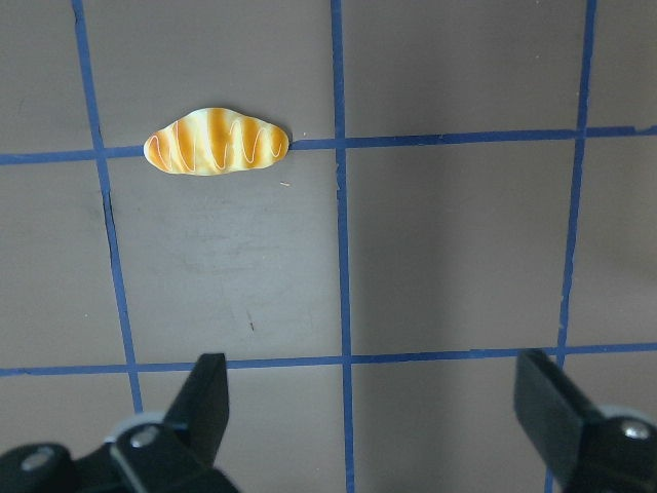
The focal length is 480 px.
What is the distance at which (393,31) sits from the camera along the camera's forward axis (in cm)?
45.0

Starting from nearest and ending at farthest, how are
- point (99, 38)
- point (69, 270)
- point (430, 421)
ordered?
point (99, 38) → point (69, 270) → point (430, 421)

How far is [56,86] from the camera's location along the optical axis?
1.504 ft

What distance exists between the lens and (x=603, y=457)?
3.57 inches

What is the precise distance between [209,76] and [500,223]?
32.4 cm

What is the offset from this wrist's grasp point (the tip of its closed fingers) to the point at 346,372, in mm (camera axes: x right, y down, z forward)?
(-1, 104, 379)

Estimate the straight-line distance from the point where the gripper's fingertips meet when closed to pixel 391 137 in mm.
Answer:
349

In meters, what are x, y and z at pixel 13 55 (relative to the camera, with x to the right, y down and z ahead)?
(-0.305, -0.179, 0.451)

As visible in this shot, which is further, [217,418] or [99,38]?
[99,38]

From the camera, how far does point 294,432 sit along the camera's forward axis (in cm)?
55.7

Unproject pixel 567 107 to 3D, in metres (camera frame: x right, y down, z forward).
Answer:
(0.225, -0.135, 0.469)

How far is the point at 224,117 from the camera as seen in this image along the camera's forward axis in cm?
44.3

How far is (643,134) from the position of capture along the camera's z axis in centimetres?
47.6

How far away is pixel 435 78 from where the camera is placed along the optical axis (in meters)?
0.461

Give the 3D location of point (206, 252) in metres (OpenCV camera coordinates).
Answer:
(-0.136, 0.007, 0.501)

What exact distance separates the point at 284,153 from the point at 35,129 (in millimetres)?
246

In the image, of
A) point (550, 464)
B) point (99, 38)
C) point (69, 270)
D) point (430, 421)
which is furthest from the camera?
point (430, 421)

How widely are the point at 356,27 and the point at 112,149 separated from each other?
0.265 metres

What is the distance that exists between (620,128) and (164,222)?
46.7 centimetres

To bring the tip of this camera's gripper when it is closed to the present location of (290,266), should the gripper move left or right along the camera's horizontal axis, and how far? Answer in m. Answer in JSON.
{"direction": "left", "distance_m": 0.061}

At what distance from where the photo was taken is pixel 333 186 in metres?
0.486

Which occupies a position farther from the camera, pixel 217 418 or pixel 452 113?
pixel 452 113

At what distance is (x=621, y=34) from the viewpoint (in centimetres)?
45.3

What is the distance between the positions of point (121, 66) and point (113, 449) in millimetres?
446

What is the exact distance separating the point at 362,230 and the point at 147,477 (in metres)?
0.420

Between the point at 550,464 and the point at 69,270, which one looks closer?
the point at 550,464

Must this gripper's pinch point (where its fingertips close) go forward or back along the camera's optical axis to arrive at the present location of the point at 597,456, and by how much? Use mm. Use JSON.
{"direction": "back", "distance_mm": 68}
